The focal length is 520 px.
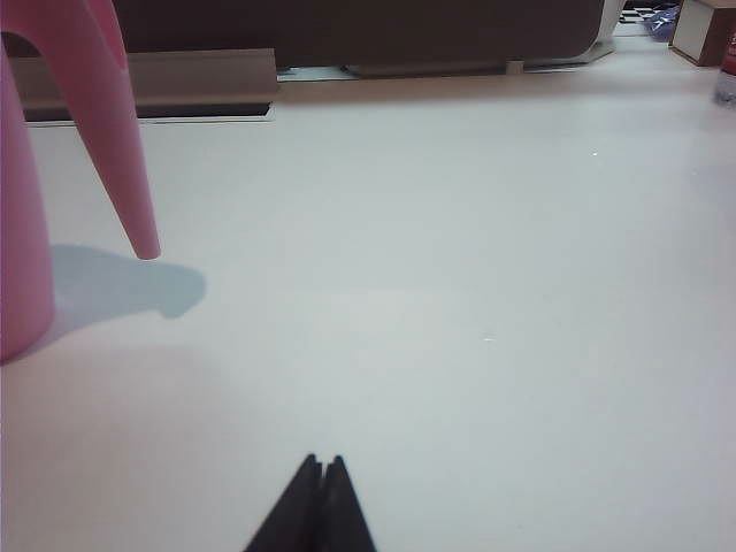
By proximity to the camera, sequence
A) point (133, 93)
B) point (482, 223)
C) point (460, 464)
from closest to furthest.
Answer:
point (460, 464) < point (482, 223) < point (133, 93)

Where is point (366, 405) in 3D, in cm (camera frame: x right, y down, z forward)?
(-0.4, 6.7, 26.9)

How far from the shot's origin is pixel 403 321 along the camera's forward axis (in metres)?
0.321

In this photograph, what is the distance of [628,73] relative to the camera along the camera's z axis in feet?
2.356

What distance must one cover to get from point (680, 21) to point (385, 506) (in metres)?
0.866

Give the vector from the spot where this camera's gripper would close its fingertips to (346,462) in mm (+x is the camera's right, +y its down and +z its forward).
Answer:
(-4, 50, 147)

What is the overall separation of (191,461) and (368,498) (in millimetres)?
86

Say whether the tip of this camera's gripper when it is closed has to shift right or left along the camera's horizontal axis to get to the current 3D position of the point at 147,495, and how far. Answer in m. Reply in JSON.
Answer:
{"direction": "left", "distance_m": 0.092}

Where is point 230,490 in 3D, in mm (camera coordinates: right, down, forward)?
(-64, 96, 234)

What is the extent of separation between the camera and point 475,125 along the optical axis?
0.582 meters

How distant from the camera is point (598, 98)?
639 millimetres

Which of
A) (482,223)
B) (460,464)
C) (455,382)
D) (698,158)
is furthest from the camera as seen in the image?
(698,158)

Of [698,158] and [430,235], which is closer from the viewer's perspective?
[430,235]

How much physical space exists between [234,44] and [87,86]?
0.519 metres

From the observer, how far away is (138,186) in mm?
270

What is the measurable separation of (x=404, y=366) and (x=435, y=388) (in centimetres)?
2.2

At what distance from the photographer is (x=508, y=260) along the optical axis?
0.369 m

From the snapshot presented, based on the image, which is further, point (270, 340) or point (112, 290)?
point (112, 290)

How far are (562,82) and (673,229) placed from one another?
37.4 centimetres

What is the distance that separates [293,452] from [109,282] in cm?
20.4

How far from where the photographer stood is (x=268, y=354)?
0.302 m

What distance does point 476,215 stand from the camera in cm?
42.3

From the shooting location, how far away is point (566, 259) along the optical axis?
0.368 metres

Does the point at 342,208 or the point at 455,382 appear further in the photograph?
the point at 342,208

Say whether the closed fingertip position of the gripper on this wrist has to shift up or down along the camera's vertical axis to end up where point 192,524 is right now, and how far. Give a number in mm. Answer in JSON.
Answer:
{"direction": "down", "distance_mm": 68}

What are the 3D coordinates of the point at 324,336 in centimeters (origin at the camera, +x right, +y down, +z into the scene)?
(-3.0, 3.7, 31.3)

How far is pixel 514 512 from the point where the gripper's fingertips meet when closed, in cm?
15.6
